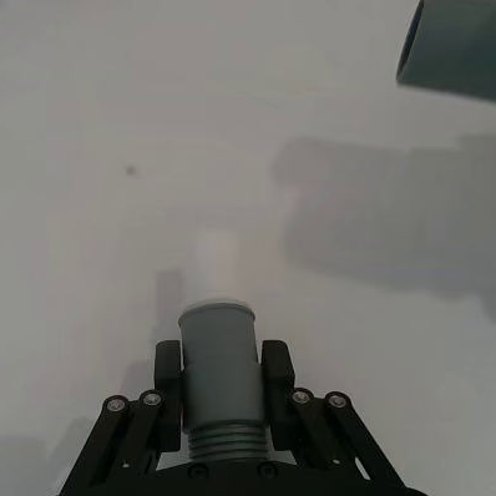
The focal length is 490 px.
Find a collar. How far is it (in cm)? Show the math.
Pixel: (218, 355)
Edge pixels: (184, 384), (261, 378)
Size in pixels = √((261 − 184)² + (384 − 378)²) = 77 px
True size ≈ 2.4 cm
Distance from the camera = focal length × true size / size in pixels = 490 × 2.4 / 77 = 15.3 cm
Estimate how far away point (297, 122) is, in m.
0.218
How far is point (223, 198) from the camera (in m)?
0.200
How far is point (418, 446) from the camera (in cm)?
15.7
